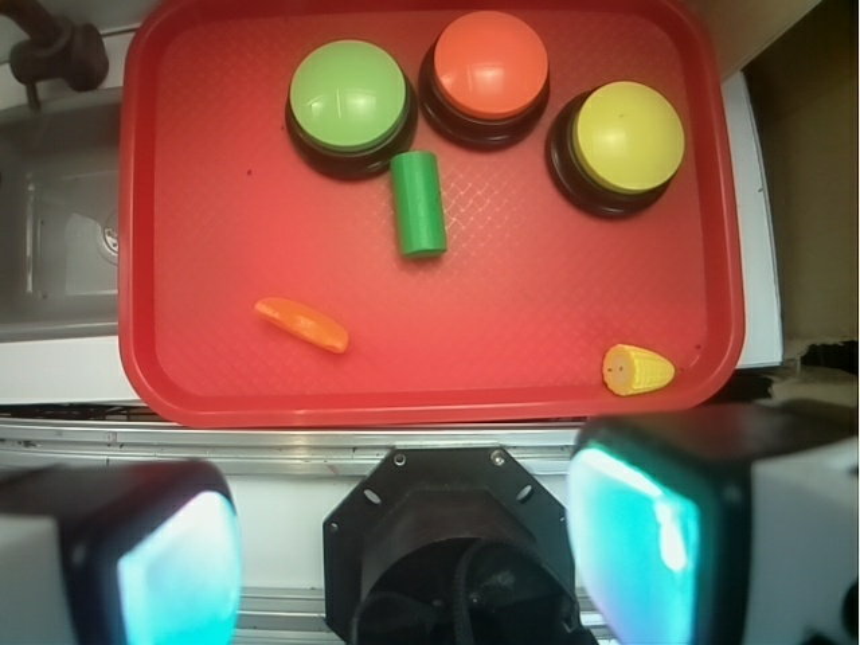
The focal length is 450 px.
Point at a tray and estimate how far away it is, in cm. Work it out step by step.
Position in the image: (188, 269)
Opposite edges: (120, 213), (735, 213)
Size in pixels = 735 - 120 = 615 px
True size: about 40.7 cm
Distance = focal length * true size / size in pixels = 450 * 40.7 / 615 = 29.8 cm
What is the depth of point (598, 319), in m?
0.293
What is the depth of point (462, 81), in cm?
26.3
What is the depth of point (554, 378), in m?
0.291
